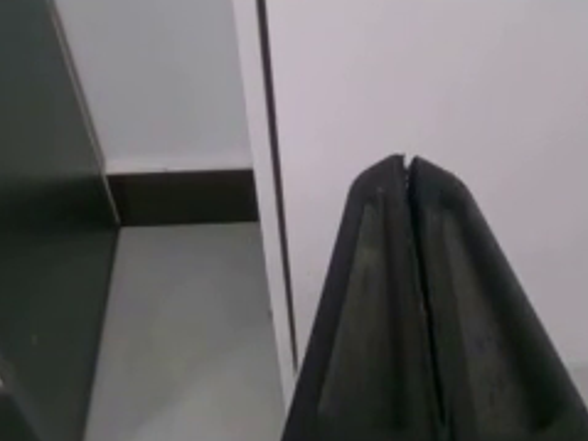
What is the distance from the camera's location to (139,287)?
686mm

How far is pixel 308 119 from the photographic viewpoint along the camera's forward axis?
32.9cm

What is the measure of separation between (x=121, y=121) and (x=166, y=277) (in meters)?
0.136

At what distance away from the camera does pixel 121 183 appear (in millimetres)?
692

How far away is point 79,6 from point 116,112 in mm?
97

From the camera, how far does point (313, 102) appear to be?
0.322 m

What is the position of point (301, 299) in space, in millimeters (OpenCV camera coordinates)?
(4, 41, 424)

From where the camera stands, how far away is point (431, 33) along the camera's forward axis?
0.975 ft

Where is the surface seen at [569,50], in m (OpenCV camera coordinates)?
(0.106, -0.065, 0.304)

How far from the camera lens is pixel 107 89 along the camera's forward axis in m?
0.624

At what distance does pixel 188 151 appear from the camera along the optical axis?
26.45 inches

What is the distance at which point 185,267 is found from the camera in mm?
698

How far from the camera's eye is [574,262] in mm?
403

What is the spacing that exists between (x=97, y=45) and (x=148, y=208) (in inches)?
6.57

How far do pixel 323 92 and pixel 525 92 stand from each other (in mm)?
81

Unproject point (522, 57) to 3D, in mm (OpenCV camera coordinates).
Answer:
(88, -63, 305)

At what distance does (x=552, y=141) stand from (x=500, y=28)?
6.7 centimetres

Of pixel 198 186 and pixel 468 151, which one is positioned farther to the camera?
pixel 198 186
